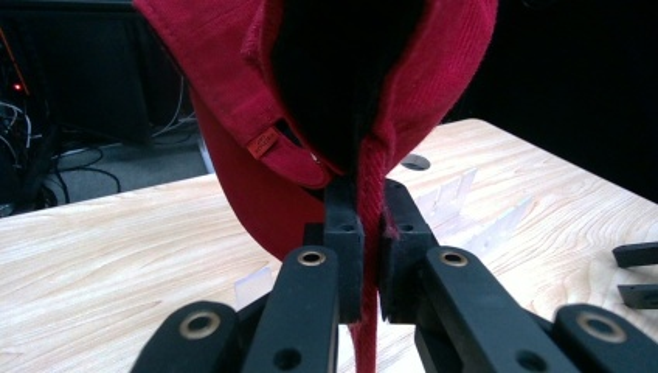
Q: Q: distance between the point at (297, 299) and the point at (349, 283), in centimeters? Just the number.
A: 2
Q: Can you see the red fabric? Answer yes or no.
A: yes
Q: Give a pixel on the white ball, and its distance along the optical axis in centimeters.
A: white ball not found
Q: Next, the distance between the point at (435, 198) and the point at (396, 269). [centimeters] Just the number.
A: 43
